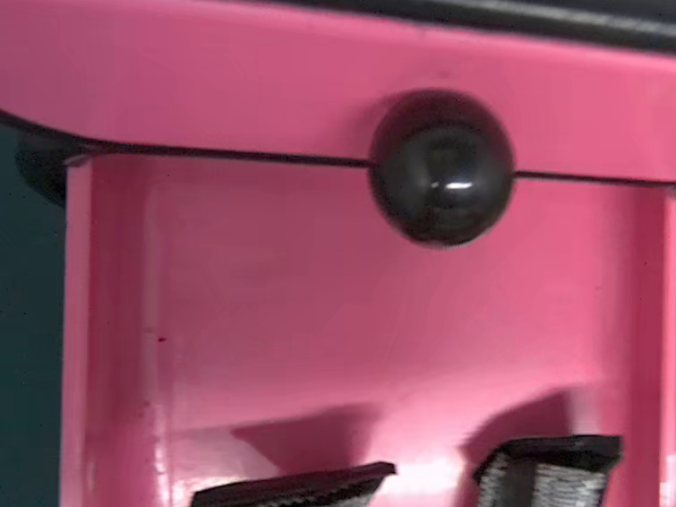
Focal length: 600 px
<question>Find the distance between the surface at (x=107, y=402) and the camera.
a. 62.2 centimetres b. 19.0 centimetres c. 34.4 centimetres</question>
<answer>b</answer>
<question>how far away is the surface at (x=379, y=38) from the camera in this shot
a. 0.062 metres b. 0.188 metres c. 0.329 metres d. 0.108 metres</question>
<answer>d</answer>
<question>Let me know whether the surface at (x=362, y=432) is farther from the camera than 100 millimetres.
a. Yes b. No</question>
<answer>a</answer>
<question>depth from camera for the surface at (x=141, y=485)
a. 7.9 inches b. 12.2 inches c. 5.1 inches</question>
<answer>a</answer>
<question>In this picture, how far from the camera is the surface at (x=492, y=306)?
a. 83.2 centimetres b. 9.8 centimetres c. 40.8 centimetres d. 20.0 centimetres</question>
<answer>d</answer>
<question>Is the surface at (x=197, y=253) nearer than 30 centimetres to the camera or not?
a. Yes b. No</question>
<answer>a</answer>
